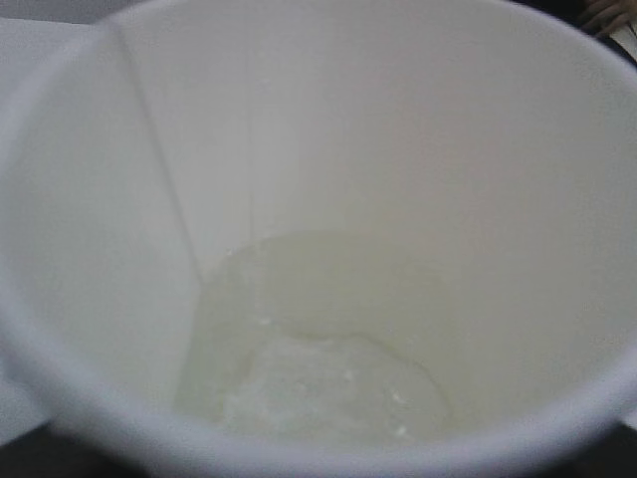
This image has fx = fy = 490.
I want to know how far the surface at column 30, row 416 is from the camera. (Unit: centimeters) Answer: 19.8
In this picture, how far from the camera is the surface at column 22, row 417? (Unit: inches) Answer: 7.8
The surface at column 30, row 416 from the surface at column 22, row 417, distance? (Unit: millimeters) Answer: 3
